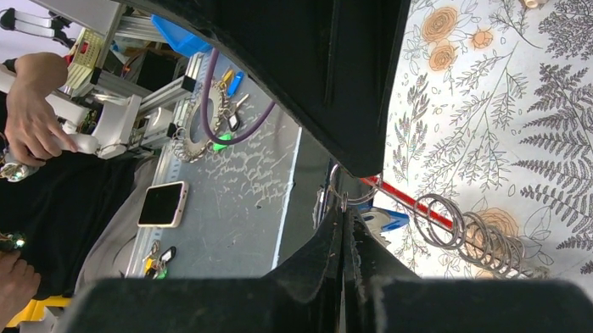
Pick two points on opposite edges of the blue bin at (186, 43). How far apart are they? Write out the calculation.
Actual size: about 10.3 cm
Edges: (153, 24), (200, 52)
Apparent size = sqrt((200 - 153)^2 + (52 - 24)^2) = 55 px
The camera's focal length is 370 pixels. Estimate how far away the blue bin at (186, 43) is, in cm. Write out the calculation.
Depth = focal length * actual size / apparent size = 370 * 10.3 / 55 = 69.3 cm
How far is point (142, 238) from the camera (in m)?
0.705
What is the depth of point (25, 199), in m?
0.847
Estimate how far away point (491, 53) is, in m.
0.315
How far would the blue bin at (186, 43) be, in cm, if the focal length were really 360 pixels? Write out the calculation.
Depth = focal length * actual size / apparent size = 360 * 10.3 / 55 = 67.4 cm
